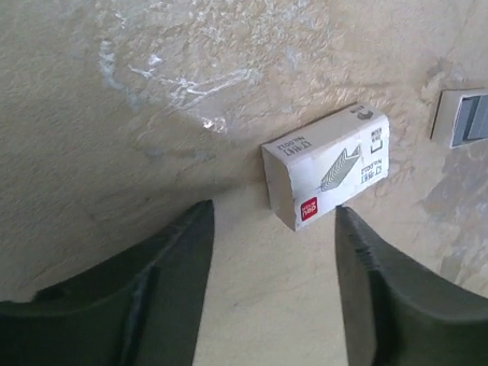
How far is the fingertip position from the white cardboard sleeve @ <323, 164>? A rough figure will do. Reply in plain English.

Measured from the fingertips, the white cardboard sleeve @ <323, 164> is 0.03 m away.

